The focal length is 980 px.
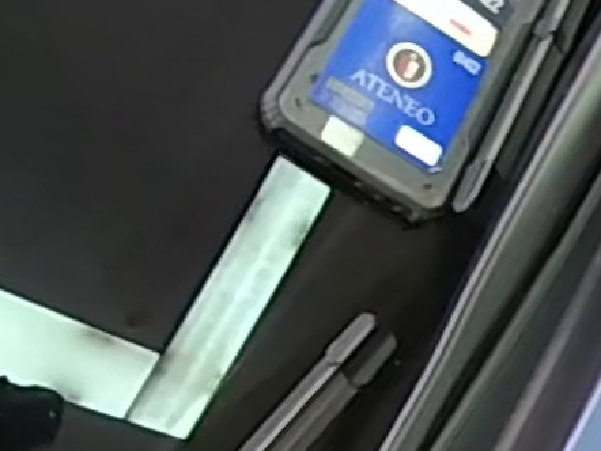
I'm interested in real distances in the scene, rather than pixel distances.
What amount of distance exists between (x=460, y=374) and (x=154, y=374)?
1.731 meters

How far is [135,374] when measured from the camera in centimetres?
198.1

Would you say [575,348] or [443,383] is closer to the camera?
[443,383]

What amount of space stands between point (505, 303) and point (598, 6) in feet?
0.448

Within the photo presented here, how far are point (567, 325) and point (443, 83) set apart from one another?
0.107 metres

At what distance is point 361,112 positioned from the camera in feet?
1.181

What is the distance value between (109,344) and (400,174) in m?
1.637

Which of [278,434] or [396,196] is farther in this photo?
[396,196]

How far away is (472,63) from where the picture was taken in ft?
1.251

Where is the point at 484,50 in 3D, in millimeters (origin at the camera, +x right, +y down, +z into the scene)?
(73, -69, 384)

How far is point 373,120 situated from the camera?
1.184 feet

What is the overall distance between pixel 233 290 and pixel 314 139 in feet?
6.055

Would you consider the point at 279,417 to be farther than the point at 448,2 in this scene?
No

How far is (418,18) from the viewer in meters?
0.379

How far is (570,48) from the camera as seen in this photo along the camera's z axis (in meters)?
0.398

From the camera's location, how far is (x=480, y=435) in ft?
1.188

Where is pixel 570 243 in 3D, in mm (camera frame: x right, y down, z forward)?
(108, 8, 388)

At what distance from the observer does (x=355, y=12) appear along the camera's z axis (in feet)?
1.223

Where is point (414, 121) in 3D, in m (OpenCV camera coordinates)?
(0.043, -0.039, 0.366)

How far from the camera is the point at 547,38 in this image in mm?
394

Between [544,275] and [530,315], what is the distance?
1.7cm
